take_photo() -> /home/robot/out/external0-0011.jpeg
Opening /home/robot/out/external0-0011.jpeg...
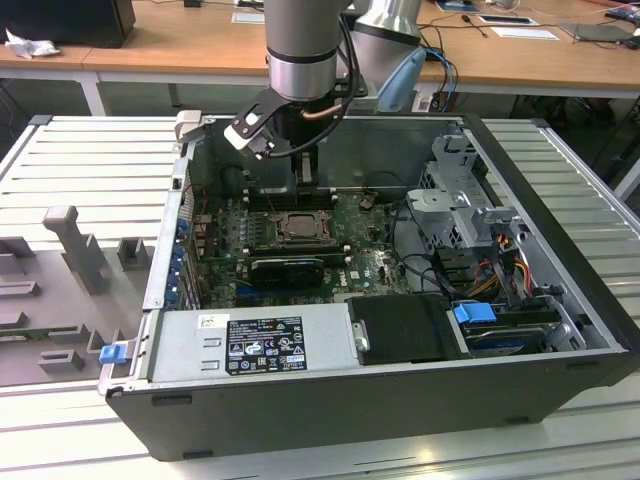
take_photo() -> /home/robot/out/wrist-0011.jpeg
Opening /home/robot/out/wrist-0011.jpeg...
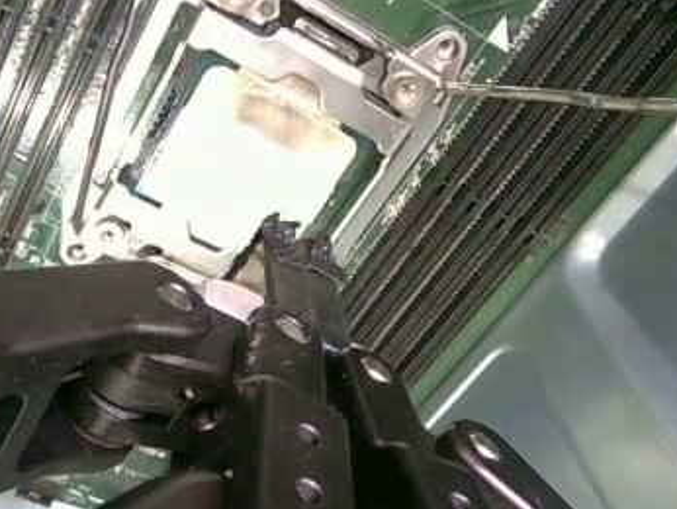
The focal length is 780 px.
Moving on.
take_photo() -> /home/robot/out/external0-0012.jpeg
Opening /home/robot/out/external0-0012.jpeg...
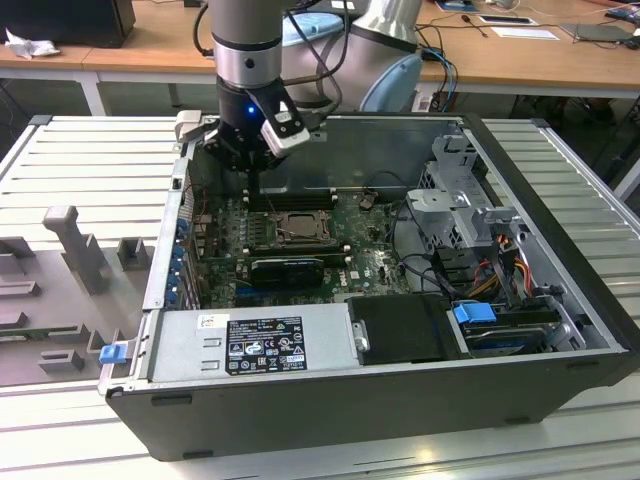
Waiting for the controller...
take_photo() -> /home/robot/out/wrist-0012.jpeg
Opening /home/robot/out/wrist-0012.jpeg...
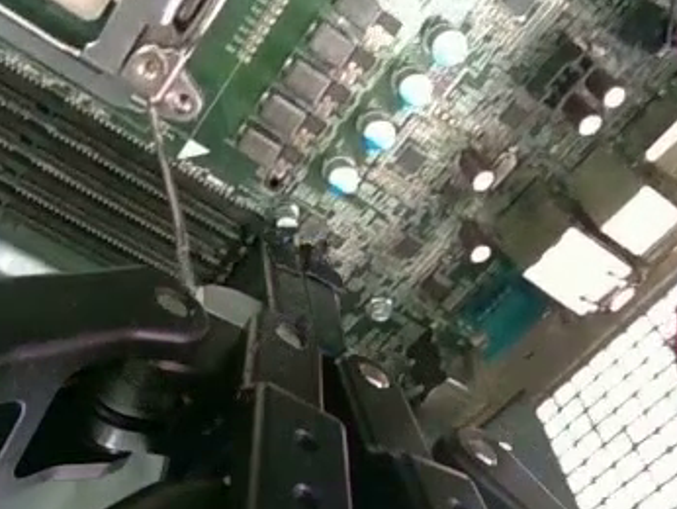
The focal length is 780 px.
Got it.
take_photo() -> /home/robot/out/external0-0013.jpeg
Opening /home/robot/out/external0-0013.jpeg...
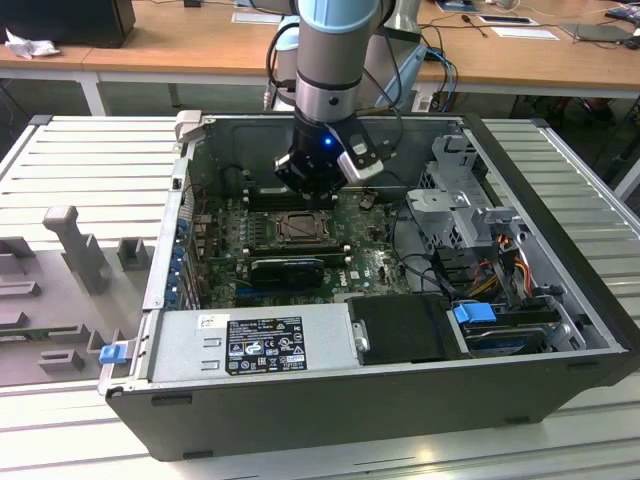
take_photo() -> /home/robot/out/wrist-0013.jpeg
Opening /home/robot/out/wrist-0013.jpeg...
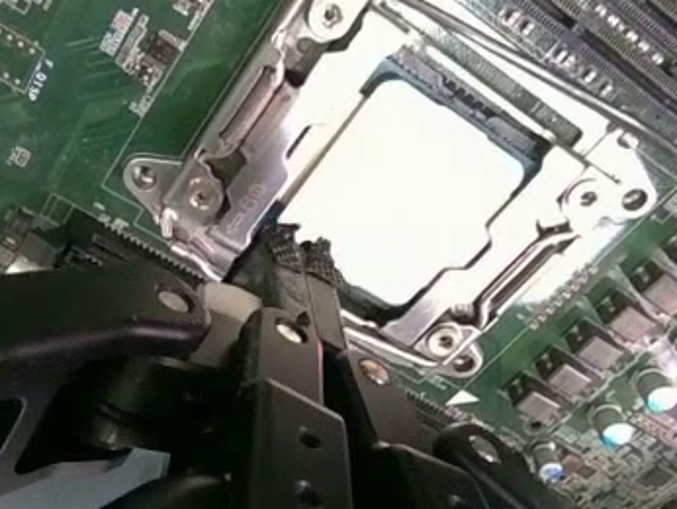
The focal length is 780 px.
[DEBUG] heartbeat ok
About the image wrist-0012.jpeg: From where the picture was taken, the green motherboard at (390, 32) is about 19.6 cm away.
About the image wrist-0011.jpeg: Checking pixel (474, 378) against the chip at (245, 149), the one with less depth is the chip at (245, 149).
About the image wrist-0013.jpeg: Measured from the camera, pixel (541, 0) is 15.9 cm away.
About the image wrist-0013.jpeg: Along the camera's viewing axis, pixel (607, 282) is 19.6 cm out.
